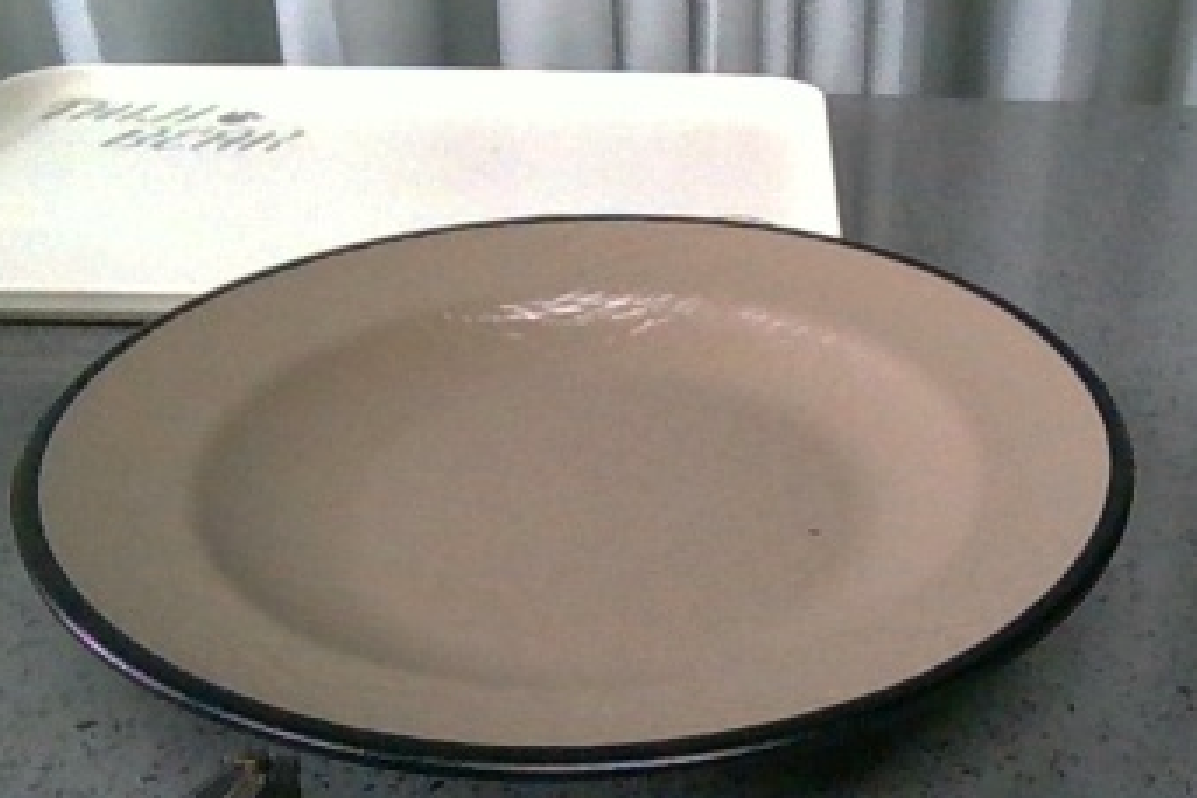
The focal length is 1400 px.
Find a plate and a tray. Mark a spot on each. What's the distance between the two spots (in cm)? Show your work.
Plate: pixel (572, 484), depth ~ 32.7 cm
Tray: pixel (309, 176), depth ~ 57.1 cm
Difference in the image plane ~ 18.5 cm
Depth difference = 57.1 - 32.7 = 24.4 cm
Total distance = sqrt(difference in the image plane**2 + depth difference**2) = sqrt(18.5**2 + 24.4**2) = 30.6 cm
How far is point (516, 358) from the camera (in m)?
0.37
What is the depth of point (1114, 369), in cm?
42.9
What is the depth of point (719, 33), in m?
0.68
